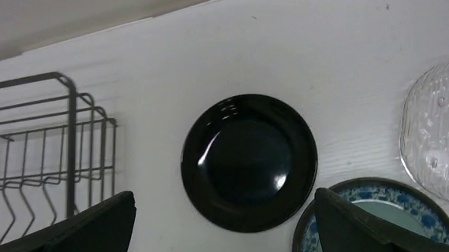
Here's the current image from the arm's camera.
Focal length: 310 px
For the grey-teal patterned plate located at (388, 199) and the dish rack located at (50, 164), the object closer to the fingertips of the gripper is the grey-teal patterned plate.
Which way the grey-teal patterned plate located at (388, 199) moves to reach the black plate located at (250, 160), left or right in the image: left.
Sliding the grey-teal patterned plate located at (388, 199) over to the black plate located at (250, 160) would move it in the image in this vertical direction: up.
